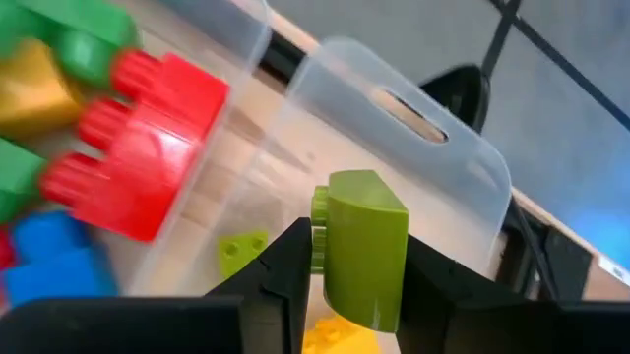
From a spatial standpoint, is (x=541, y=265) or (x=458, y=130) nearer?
(x=458, y=130)

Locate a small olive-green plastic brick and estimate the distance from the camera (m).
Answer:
[359,245], 0.079 m

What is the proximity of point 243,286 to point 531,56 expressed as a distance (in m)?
1.94

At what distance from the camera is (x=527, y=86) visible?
1.52 metres

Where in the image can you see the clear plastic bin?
(413, 117)

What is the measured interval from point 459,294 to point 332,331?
151 mm

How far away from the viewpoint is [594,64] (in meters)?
1.73

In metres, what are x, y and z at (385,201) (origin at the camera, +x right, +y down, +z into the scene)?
(0.018, 0.006, 0.084)

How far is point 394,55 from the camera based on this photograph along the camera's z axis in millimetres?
1237

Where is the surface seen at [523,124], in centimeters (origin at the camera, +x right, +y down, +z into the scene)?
(96.8, -25.3, 148.4)

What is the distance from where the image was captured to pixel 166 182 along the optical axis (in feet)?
0.54

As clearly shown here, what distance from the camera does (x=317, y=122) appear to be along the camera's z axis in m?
0.23

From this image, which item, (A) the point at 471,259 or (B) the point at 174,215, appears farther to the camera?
(A) the point at 471,259

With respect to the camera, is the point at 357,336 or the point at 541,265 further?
the point at 541,265

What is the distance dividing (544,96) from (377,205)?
1.89 metres

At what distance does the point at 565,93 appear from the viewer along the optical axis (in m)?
1.61

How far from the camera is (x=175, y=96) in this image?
0.17 meters

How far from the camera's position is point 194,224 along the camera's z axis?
0.656 feet

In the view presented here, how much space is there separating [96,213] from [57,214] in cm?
1.8
